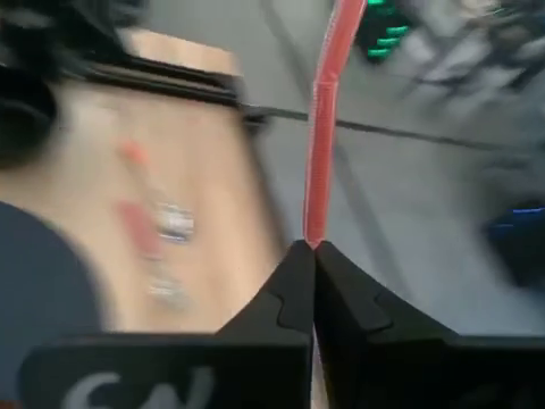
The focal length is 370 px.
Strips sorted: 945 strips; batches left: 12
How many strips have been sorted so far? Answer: So far, 945 strips have been sorted.
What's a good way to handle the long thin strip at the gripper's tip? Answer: Hold it gently, without yanking.
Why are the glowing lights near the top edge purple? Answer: They aren't purple; the lights near the top edge are green.
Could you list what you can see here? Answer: I can see black gripper fingers, a long red strip, a light wooden surface with blurry utensil-like items, dark rounded objects, a grey floor and some glowing lights.
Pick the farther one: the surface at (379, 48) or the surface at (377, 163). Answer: the surface at (379, 48)
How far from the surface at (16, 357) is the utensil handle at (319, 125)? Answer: approx. 1.5 feet
